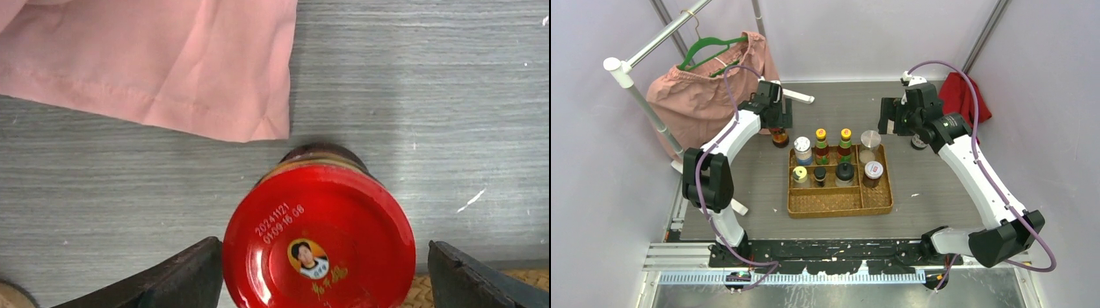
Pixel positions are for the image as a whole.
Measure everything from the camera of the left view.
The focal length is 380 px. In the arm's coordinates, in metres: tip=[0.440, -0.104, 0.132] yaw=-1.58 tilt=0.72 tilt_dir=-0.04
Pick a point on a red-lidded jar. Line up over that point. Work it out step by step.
Red-lidded jar: pixel (319, 278)
Going straight down, the gripper lands at: (324, 246)
Offset right in the image ≈ -0.002 m
Offset up in the image ≈ -0.004 m
Image right, in the arm's axes = (cos(yaw), sin(yaw)) = (cos(-1.58), sin(-1.58)) = (-0.009, -1.000)
Image up, in the arm's axes = (-sin(yaw), cos(yaw)) = (1.000, -0.009)
Move = offset right × image right + offset up × image up = -0.002 × (-0.009, -1.000) + (-0.004) × (1.000, -0.009) = (-0.004, 0.002) m
New position = tip + move = (0.440, -0.104) + (-0.004, 0.002) = (0.436, -0.102) m
Distance to move = √((-0.004)² + 0.002²) = 0.004 m
Lined up to begin with (within 0.02 m)? 0.004 < 0.02, so yes
